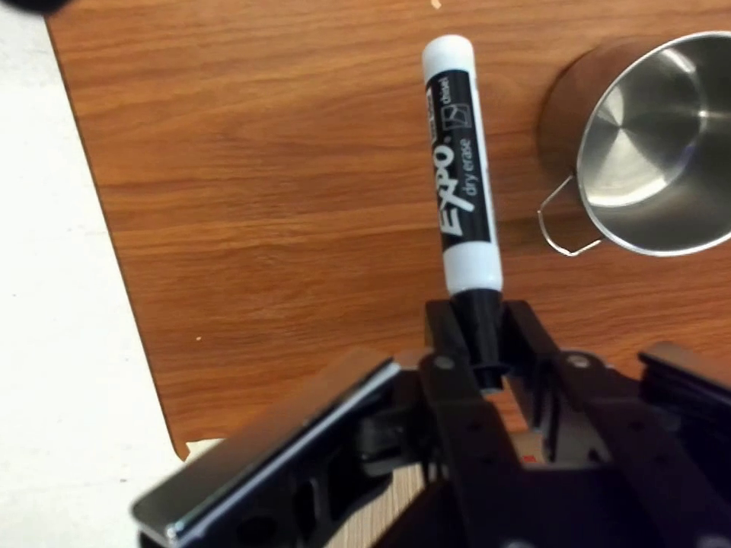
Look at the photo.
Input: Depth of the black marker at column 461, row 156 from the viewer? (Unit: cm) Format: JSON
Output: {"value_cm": 16.2}
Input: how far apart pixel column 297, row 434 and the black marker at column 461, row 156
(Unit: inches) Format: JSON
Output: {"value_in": 3.8}
